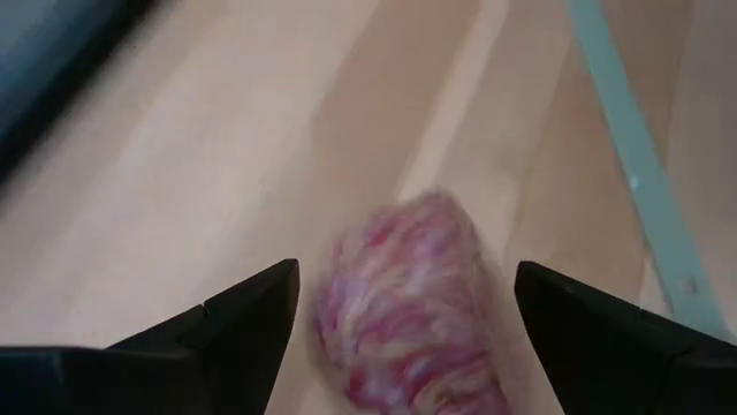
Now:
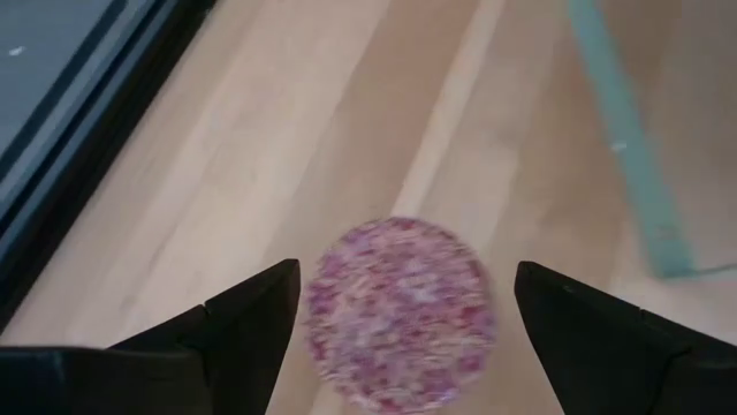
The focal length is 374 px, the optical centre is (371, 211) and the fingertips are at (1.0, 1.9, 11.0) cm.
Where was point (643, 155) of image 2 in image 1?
[659, 193]
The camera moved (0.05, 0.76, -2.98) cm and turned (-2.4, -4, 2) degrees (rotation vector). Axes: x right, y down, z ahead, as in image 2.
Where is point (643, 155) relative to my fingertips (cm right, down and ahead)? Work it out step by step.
In image 1: (659, 193)
Lens distortion: small
Corrected for the turn = (659, 193) rotated by (2.4, 4, -2) degrees = (703, 165)
Parallax in x = 703 − 643 = 60 px
Pixels from centre = 703 − 371 = 332 px
Depth = (focal length × move right − pixels from centre × move ahead) / parallax = (374 × 0.05 − 332 × (-2.98)) / 60 = (18.7 − (-989.36)) / 60 = 1008.06 / 60 = 16.8 cm
Right of the camera ≈ 12.4 cm
Down from the camera ≈ -2.6 cm
Offset = (right, down, depth) − fingertips = (12.4, -2.6, 16.8) − (1.0, 1.9, 11.0) = (11.4, -4.5, 5.8) cm
Would the fingertips close on that exact spot? no
